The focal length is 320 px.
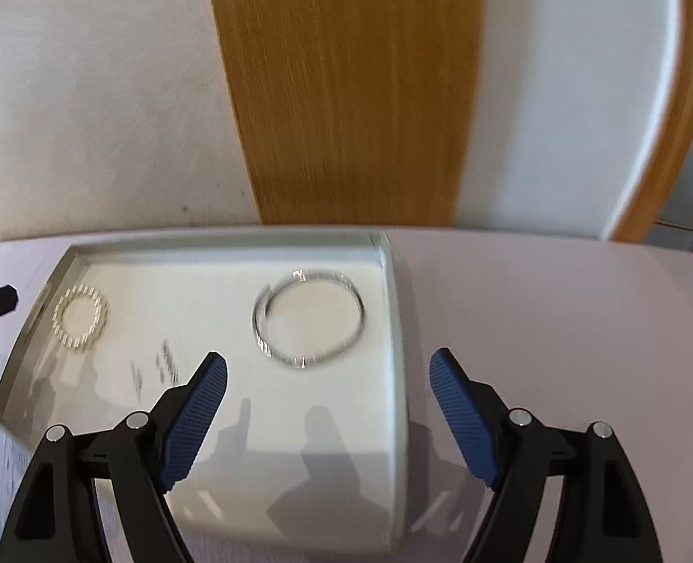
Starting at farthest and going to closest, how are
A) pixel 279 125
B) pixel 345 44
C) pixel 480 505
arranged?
pixel 279 125, pixel 345 44, pixel 480 505

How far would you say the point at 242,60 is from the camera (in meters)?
0.155

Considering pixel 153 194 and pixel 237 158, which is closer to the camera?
pixel 237 158

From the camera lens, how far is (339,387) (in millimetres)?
173

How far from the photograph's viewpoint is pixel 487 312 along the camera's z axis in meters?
0.203

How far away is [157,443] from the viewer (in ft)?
0.209

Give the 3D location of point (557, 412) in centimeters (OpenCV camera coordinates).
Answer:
(13.3, 8.2, 15.3)

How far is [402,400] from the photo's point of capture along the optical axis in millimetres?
141

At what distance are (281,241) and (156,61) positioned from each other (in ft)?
0.568

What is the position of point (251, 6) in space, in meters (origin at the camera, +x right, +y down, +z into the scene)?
(-0.053, -0.161, 0.127)

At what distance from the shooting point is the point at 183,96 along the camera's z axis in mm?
185

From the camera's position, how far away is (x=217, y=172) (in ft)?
0.796

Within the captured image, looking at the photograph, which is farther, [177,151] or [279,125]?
[177,151]

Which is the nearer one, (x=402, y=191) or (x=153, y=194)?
(x=402, y=191)

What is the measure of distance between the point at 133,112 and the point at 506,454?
1.015 ft

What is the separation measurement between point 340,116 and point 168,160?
15.7cm

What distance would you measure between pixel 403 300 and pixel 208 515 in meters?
0.181

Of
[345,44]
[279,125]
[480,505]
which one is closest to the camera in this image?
[480,505]

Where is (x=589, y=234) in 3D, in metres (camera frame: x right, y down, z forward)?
(0.256, -0.047, 0.257)

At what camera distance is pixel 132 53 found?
0.149m

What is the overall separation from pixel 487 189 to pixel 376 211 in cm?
9.7

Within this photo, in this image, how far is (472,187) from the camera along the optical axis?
235 millimetres

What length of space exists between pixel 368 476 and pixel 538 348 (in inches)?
5.36
